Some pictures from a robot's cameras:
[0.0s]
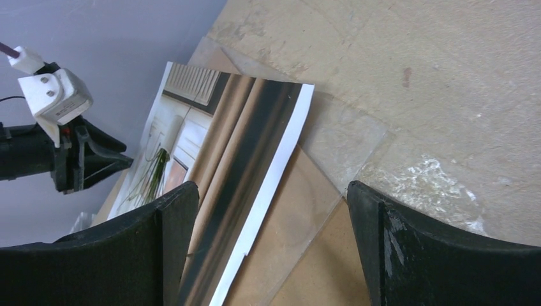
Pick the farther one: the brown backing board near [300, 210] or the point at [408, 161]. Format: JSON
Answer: {"result": "brown backing board near [300, 210]"}
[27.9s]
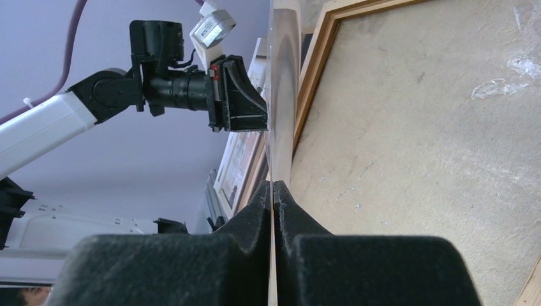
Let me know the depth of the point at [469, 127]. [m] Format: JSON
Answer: {"result_m": 0.206}
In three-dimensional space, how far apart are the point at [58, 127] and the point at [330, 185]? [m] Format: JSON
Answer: {"result_m": 0.359}
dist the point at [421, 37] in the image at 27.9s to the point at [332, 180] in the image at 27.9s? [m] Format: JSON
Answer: {"result_m": 0.173}
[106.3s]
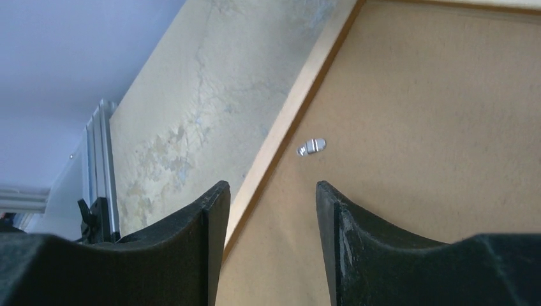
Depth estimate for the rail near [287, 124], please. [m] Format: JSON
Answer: {"result_m": 0.203}
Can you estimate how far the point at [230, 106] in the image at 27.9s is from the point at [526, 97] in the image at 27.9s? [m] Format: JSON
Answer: {"result_m": 0.308}
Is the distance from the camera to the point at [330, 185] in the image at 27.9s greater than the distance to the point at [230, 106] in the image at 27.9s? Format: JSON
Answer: {"result": false}
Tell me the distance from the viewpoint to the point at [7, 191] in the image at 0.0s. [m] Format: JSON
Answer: {"result_m": 0.451}
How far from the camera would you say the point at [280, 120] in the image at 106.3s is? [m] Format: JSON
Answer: {"result_m": 0.210}
